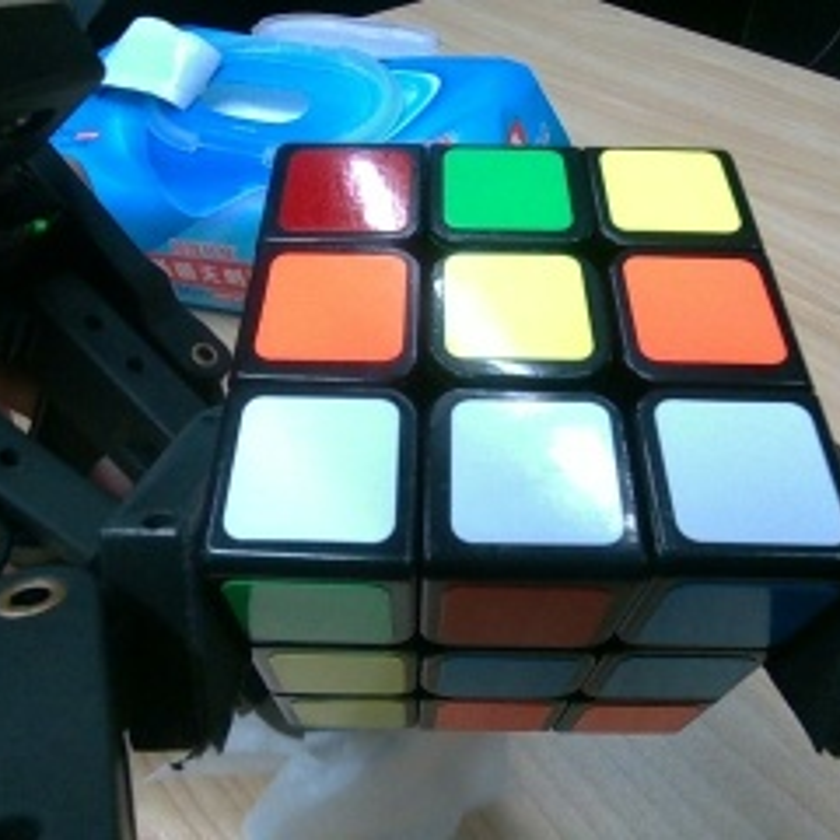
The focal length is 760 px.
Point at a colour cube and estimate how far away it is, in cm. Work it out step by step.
Position in the image: (533, 533)
Edges: (226, 436), (832, 441)
Span in pixels = √((832 - 226)² + (441 - 436)²) = 606 px
Physical span ≈ 5.0 cm
Depth = focal length · physical span / span in pixels = 760 · 5.0 / 606 = 6.3 cm
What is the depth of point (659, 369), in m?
0.07
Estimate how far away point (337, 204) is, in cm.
7.8
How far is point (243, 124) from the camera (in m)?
0.29
